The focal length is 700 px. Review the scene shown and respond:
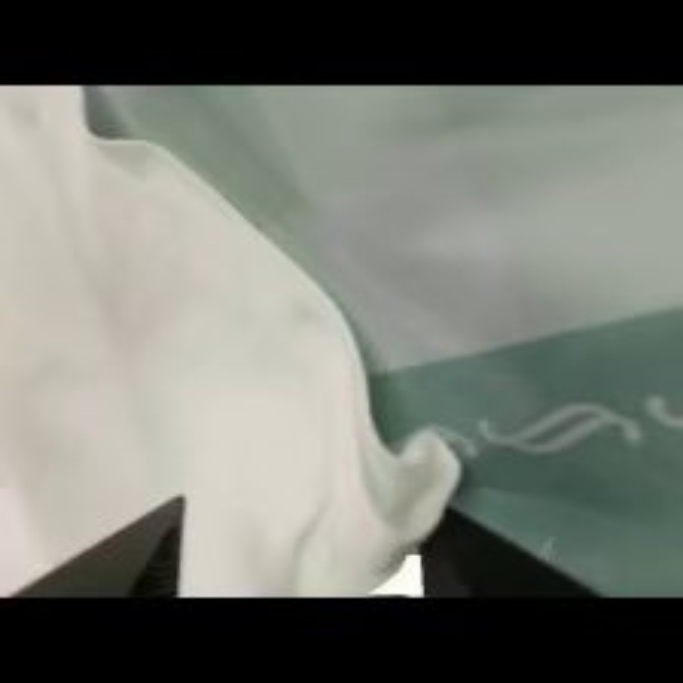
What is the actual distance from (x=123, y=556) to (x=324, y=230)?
0.088 meters

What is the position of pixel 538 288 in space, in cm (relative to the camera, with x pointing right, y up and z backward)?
(4.9, 1.9, -14.2)

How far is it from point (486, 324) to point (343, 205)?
4.2cm

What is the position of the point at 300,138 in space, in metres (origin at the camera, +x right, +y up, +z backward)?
(0.001, 0.055, -0.160)

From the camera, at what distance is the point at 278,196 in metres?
0.172

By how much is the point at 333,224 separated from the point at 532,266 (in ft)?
0.158

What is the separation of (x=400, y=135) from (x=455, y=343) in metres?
0.048

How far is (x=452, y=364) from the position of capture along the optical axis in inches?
6.49

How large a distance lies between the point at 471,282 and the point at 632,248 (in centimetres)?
3.3

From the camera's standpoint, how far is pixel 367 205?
15.7cm

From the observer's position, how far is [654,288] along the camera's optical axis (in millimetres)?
129

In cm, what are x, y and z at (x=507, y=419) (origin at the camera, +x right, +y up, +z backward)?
(4.9, -0.9, -16.1)

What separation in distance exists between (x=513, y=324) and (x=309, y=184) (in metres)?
0.057

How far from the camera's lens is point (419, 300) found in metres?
0.161

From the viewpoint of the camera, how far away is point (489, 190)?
137 millimetres

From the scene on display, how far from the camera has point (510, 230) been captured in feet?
0.455

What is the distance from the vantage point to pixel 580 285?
13.6 centimetres

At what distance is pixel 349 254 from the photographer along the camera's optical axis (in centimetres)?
16.7
